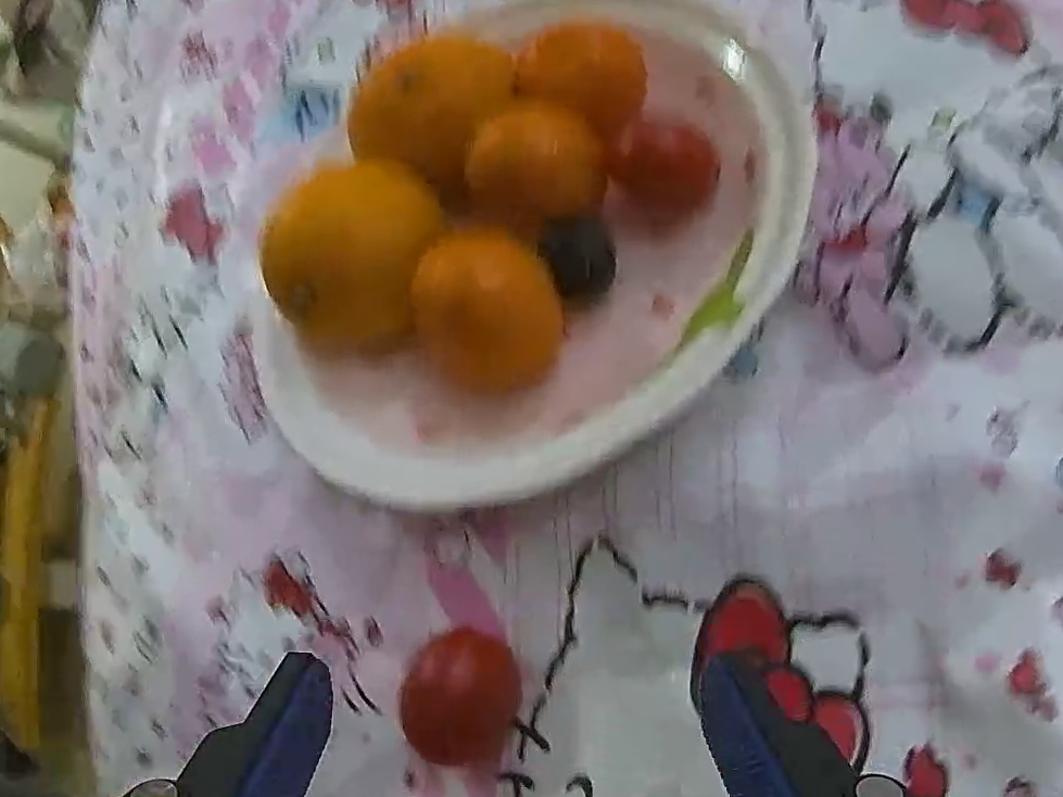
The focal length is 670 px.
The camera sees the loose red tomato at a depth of 168 mm.
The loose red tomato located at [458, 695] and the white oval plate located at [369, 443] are 80 mm apart.
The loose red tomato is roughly 32 mm across.
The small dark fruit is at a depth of 180 mm.
